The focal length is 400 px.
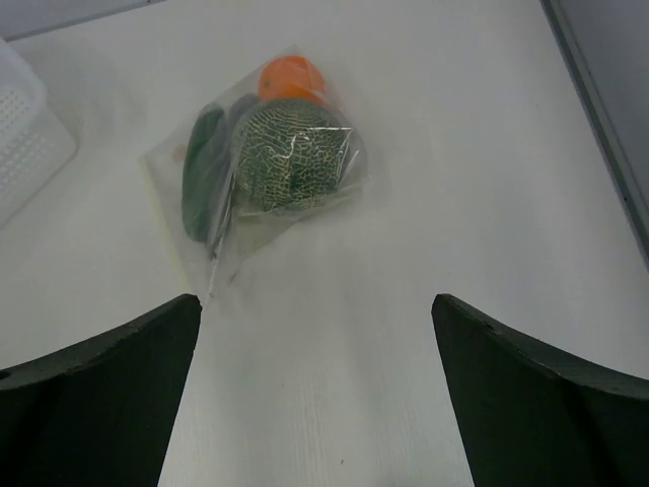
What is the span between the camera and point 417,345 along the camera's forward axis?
0.391 m

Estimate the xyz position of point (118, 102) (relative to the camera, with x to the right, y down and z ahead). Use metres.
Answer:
(-0.289, -0.202, 0.551)

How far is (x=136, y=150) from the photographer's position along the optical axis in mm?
521

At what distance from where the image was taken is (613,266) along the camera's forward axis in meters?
0.382

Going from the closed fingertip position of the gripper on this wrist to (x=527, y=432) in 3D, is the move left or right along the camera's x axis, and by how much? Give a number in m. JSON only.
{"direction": "right", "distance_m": 0.046}

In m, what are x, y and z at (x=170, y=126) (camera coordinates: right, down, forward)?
(-0.203, -0.160, 0.523)

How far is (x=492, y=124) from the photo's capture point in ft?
1.464

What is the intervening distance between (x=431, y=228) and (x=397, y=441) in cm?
21.4

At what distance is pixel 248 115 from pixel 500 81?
0.299 meters

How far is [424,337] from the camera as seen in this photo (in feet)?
1.288

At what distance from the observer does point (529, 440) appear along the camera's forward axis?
3.17 inches

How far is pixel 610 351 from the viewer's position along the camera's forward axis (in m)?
0.361

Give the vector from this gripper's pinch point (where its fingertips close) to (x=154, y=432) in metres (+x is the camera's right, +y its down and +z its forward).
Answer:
(-0.044, 0.032, -0.039)

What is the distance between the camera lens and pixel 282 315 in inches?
16.69

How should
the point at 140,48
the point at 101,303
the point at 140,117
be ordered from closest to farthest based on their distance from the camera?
the point at 101,303 < the point at 140,117 < the point at 140,48

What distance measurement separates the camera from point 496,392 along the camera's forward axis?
0.096 meters

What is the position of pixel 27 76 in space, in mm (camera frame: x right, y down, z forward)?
(-343, -197, 454)

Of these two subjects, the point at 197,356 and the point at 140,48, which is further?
the point at 140,48

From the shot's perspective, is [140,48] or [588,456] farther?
[140,48]

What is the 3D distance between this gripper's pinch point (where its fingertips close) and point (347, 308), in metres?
0.270

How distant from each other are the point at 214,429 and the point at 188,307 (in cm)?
32.0

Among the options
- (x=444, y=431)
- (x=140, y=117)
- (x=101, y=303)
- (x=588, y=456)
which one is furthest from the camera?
(x=140, y=117)

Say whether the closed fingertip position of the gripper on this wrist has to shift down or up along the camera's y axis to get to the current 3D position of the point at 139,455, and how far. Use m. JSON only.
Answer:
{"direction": "down", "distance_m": 0.034}

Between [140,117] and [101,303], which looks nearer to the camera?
[101,303]

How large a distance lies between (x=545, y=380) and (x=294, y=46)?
541mm

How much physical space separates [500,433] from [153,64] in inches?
24.67

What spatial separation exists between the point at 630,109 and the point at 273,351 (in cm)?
44.7
